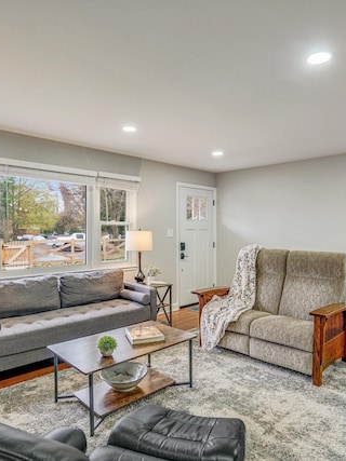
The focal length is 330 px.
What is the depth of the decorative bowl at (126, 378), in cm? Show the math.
Edge pixels: (102, 381), (147, 366)
Real size ≈ 35.7 cm
Size in pixels = sqrt((147 - 102)^2 + (381 - 366)^2) = 47 px
Depth = focal length * real size / size in pixels = 330 * 35.7 / 47 = 250.7 cm
